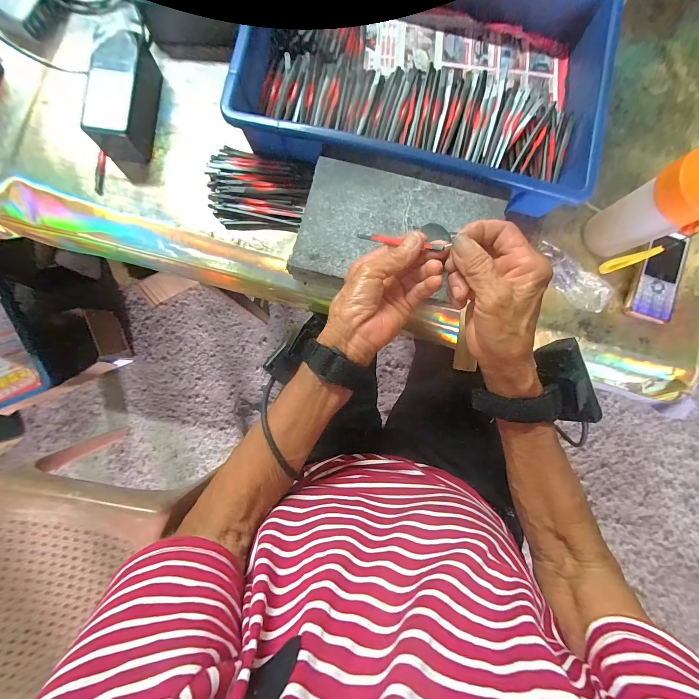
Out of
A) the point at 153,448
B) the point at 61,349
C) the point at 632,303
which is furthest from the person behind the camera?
the point at 153,448

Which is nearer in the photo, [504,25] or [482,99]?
[482,99]

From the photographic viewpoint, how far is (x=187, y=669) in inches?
5.73

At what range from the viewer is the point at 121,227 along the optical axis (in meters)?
0.400

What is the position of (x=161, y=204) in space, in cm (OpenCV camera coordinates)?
(-23.9, -18.4, 39.6)

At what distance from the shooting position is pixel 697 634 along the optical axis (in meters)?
0.944

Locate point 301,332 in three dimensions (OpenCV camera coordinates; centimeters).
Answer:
(-4.2, -1.4, 27.2)

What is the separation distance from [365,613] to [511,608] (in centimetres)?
9.7

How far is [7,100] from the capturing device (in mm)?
409

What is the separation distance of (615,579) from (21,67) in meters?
0.882

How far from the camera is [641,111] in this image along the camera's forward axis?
44.0cm

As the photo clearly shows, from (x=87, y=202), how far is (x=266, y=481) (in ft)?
1.338

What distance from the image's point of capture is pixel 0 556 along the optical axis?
48.0cm

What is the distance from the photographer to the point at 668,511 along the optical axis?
961mm

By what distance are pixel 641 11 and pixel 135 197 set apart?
2.442 feet

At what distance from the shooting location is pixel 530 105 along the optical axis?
367mm

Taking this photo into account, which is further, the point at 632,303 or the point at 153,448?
the point at 153,448

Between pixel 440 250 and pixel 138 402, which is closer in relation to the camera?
pixel 440 250

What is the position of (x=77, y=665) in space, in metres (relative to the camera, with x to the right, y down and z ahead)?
(-0.135, 0.157, 0.155)

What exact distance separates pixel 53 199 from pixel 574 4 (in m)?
0.702

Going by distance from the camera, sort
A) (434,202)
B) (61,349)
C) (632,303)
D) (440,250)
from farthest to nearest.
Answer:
(61,349) → (632,303) → (434,202) → (440,250)

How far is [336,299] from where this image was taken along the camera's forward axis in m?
0.256

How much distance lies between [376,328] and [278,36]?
0.405m
